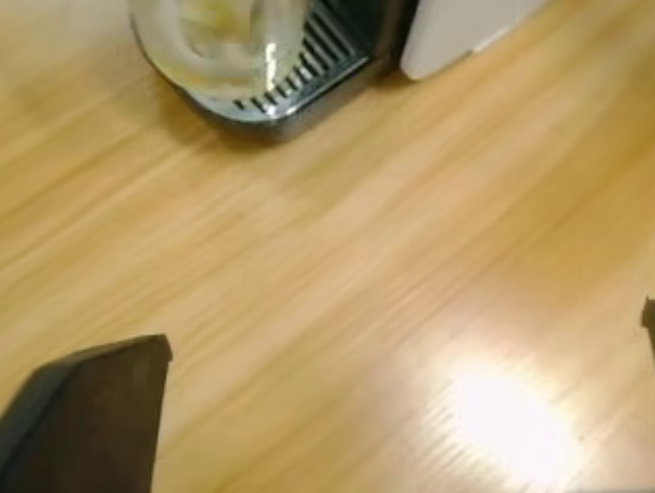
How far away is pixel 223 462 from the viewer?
242mm

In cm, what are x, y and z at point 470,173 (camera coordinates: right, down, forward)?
(7.0, -3.5, 30.7)

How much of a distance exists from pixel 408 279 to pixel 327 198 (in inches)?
2.04

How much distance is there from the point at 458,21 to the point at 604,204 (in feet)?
0.366

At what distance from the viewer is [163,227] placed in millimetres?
277

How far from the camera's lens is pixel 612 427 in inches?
10.50

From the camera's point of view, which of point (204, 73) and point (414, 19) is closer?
point (204, 73)

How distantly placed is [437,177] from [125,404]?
224mm

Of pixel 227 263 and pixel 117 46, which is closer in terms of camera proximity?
pixel 227 263

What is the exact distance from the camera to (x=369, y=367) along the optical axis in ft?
0.867

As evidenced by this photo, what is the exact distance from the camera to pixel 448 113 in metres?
0.318

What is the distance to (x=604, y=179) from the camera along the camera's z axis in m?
0.316

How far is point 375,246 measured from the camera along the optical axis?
28.6 cm

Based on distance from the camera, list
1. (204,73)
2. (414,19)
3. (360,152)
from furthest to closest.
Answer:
(360,152) → (414,19) → (204,73)

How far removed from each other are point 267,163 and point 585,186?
0.516 ft

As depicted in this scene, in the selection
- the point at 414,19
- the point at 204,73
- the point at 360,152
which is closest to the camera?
the point at 204,73

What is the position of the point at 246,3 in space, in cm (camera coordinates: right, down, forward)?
(-2.5, -7.7, 22.8)

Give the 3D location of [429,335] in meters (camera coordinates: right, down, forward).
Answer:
(0.046, 0.039, 0.273)

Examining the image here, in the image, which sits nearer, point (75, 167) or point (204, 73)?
point (204, 73)

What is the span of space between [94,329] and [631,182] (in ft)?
0.870

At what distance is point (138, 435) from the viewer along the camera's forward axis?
108 mm

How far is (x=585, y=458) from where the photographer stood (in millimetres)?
259

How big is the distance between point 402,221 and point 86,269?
13.6cm
